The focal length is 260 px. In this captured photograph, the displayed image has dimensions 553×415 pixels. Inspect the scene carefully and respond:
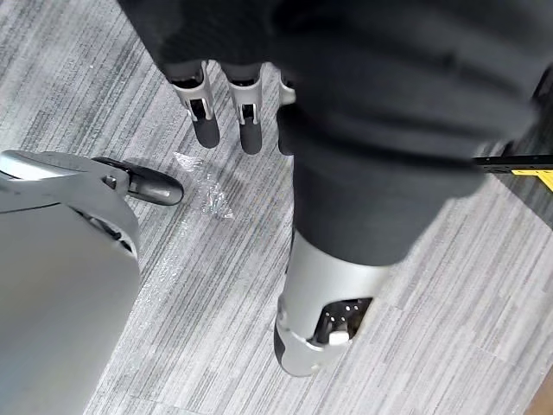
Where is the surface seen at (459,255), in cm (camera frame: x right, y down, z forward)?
(50.0, 11.8, 74.7)

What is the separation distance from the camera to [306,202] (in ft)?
0.281

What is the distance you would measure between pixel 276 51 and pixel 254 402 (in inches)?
33.70

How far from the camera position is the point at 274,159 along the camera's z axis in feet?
2.028

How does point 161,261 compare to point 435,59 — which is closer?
point 435,59

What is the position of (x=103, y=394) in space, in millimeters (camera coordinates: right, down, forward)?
(-429, 429, 616)

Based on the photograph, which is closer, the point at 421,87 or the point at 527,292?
the point at 421,87

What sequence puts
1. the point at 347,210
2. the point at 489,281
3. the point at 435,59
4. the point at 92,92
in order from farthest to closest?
the point at 489,281, the point at 92,92, the point at 347,210, the point at 435,59

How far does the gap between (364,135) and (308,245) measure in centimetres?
4.8

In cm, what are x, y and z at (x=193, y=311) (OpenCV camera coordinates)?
(-22.1, 23.7, 63.4)

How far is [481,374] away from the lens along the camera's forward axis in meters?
0.847

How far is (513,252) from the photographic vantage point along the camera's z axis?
2.617ft

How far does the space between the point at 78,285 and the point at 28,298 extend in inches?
1.31

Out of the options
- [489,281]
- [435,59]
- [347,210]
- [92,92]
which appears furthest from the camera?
[489,281]

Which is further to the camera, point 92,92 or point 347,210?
point 92,92

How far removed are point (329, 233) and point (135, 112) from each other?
2.008ft

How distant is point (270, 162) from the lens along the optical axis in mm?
618

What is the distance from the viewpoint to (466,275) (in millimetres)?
765

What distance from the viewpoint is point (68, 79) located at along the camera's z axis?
521 mm

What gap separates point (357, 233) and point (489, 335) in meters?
1.044

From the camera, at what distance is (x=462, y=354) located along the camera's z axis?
81.0cm

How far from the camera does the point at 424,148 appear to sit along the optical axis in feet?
0.198

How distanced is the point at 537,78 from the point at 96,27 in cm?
71.3
